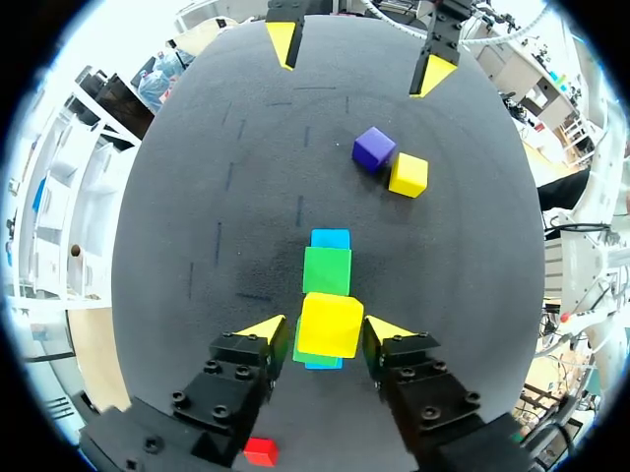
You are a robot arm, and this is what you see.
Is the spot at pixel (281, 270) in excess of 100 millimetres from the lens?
yes
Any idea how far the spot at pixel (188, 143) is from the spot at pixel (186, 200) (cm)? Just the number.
9.1
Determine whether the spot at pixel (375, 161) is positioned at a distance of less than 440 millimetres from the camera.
yes
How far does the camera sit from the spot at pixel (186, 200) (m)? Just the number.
0.203
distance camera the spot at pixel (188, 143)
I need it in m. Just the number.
0.217
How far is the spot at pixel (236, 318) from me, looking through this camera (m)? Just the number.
0.183
